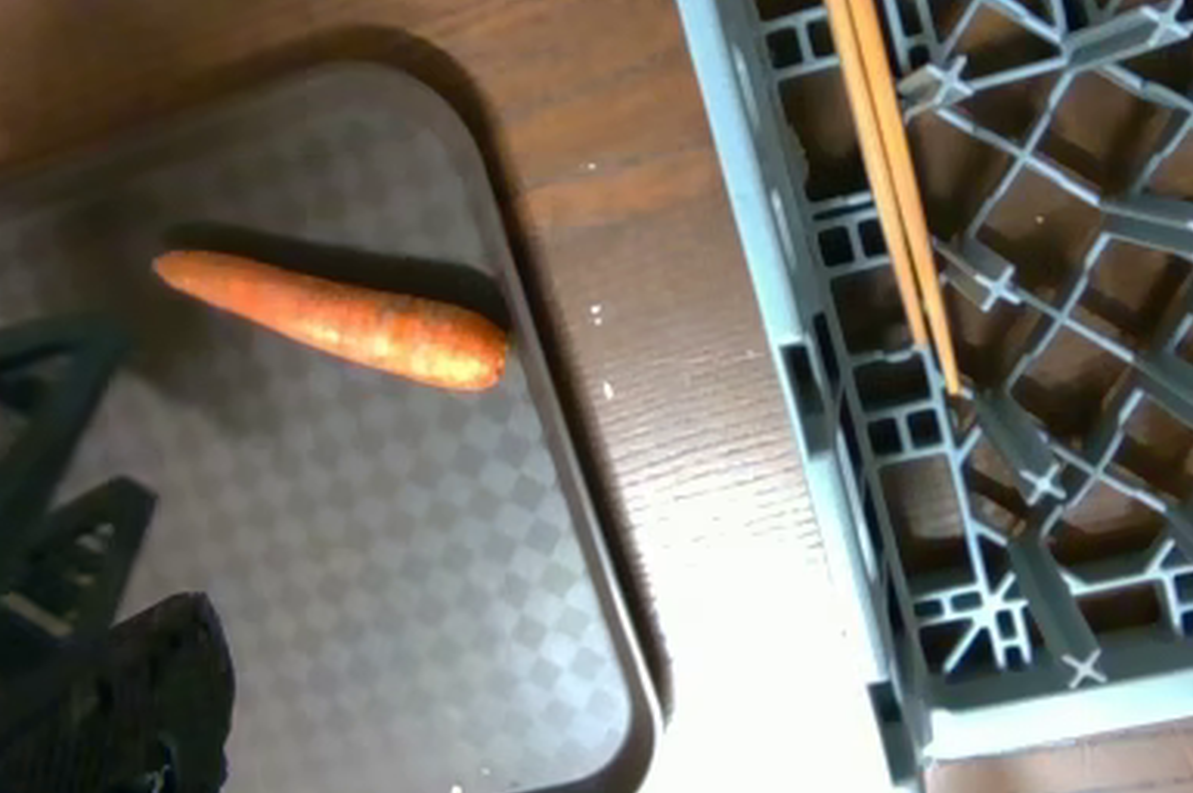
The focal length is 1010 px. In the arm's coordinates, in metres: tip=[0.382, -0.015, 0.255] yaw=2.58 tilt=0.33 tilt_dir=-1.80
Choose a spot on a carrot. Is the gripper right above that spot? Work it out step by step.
Carrot: pixel (416, 339)
Going straight down, the gripper lands at: (768, 369)
Offset right in the image ≈ -0.126 m
Offset up in the image ≈ -0.007 m (measured in the arm's xy plane; from this camera angle, the point appears above the landing spot)
Image right, in the arm's axes = (cos(yaw), sin(yaw)) = (cos(2.58), sin(2.58)) = (-0.846, 0.533)
Image up, in the arm's axes = (-sin(yaw), cos(yaw)) = (-0.533, -0.846)
Move = offset right × image right + offset up × image up = -0.126 × (-0.846, 0.533) + (-0.007) × (-0.533, -0.846) = (0.110, -0.061) m
New position = tip + move = (0.382, -0.015) + (0.110, -0.061) = (0.492, -0.076) m
Distance to move = √(0.110² + (-0.061)²) = 0.126 m
Lined up (within 0.02 m)? 0.126 ≥ 0.02, so no
